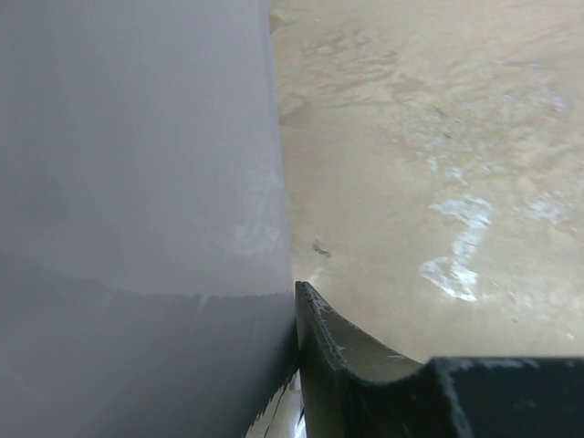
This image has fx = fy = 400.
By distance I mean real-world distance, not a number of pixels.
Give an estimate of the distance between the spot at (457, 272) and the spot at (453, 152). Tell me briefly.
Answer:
I get 2.8 inches.
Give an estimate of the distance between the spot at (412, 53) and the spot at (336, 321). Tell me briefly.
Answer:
I get 8.9 inches.
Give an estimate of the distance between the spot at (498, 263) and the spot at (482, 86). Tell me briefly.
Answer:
I get 4.2 inches.
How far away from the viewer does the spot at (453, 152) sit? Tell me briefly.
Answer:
9.6 inches.
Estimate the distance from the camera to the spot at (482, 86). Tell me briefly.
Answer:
About 9.7 inches.
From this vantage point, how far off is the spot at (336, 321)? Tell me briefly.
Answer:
The depth is 3.9 inches.
